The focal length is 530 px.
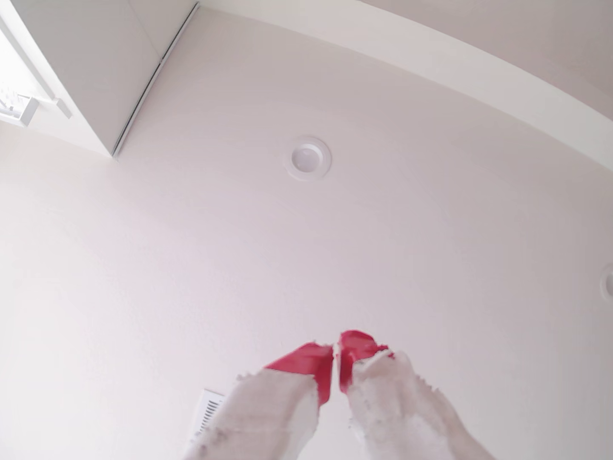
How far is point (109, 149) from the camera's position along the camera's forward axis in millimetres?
507

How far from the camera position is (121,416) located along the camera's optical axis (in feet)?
1.517

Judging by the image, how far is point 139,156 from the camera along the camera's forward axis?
526 mm

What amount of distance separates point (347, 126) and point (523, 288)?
25.9 centimetres

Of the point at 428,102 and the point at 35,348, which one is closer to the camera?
the point at 35,348

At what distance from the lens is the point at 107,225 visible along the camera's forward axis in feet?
1.662

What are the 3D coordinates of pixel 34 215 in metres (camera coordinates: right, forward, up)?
(-0.294, 0.503, 0.017)

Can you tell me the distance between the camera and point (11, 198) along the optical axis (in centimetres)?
50.5

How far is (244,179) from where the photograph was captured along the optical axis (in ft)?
1.730

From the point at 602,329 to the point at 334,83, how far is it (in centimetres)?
42.6

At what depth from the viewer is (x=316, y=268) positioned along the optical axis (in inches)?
20.12

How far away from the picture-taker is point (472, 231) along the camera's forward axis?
1.744 ft

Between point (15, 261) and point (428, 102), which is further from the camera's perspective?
point (428, 102)

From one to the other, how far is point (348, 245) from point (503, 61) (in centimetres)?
27.5

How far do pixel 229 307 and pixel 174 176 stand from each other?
0.145 meters

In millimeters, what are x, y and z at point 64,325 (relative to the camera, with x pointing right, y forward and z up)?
(-245, 479, -97)

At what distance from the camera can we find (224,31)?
22.43 inches

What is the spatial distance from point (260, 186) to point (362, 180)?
104 millimetres

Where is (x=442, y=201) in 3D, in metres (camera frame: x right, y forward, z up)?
(0.143, 0.537, 0.031)

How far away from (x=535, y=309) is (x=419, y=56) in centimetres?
31.1
